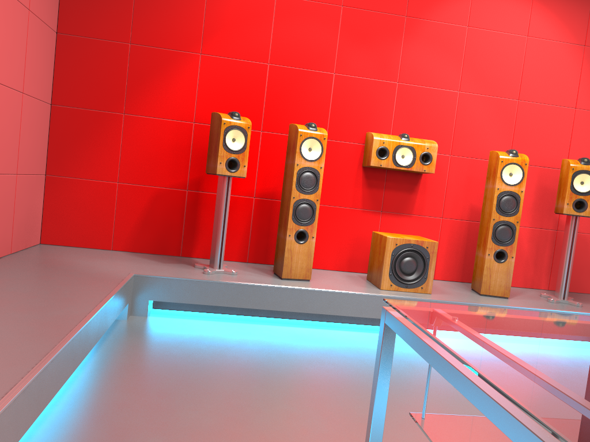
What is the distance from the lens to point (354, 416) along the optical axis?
201 centimetres

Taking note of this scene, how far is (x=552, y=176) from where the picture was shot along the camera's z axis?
416 centimetres

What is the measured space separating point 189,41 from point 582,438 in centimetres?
373

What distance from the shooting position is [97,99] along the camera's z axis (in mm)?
3657

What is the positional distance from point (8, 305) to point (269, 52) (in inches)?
99.0

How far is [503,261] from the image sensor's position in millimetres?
3588

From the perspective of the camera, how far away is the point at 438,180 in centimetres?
404

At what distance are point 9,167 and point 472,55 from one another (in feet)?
11.0

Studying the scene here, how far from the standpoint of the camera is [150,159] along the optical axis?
3736mm

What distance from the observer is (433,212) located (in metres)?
4.05

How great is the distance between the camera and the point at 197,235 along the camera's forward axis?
151 inches

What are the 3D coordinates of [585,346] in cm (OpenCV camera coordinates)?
(43, 19, 76)

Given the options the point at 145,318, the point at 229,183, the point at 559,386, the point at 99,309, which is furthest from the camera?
the point at 229,183

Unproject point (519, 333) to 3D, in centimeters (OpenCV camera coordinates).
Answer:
(35, 18, 80)

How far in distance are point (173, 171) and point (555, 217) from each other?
308cm

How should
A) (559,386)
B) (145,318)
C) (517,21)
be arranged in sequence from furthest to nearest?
(517,21), (145,318), (559,386)

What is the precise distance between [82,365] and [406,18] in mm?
3270

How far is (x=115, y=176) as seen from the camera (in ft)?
12.2

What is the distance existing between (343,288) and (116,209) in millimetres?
1755

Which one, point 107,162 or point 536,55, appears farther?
point 536,55

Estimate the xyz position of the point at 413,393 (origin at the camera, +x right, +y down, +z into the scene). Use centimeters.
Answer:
(54, 79, 233)

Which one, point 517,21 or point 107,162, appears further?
point 517,21

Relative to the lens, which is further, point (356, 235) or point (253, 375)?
point (356, 235)
